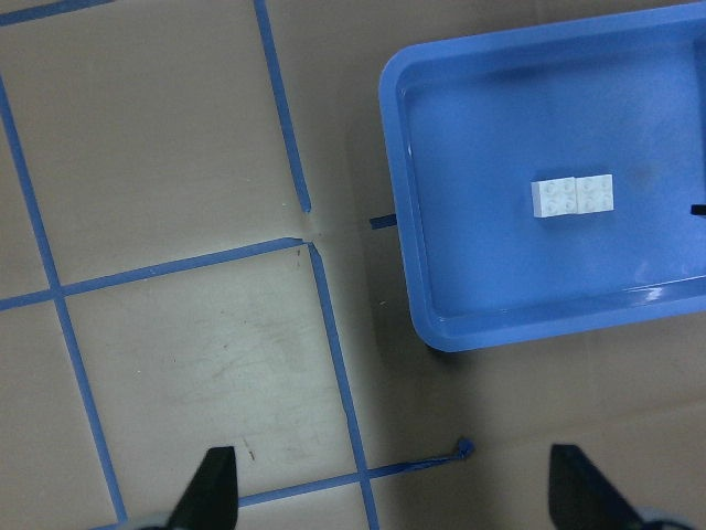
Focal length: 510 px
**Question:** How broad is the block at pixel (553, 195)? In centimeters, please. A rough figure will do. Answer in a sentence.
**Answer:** The estimated width of the block at pixel (553, 195) is 4cm.

